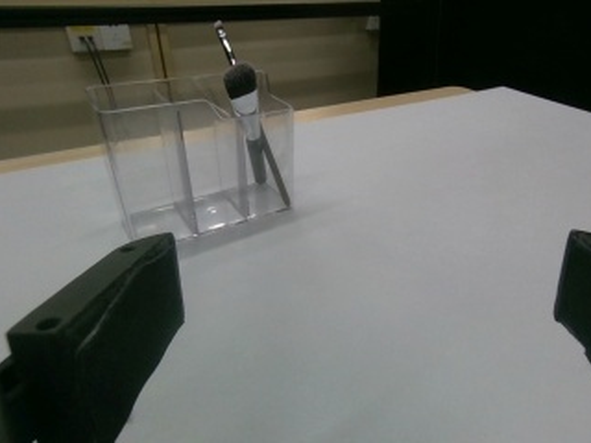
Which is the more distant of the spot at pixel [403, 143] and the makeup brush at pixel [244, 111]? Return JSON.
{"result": "spot at pixel [403, 143]"}

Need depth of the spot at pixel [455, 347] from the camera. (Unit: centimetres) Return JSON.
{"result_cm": 21.5}

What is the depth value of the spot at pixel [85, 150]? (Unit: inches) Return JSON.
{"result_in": 19.6}

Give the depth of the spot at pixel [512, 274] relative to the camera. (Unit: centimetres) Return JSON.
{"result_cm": 26.6}

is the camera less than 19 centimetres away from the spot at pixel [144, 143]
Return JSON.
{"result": false}

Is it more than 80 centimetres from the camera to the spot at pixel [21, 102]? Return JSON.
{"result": true}

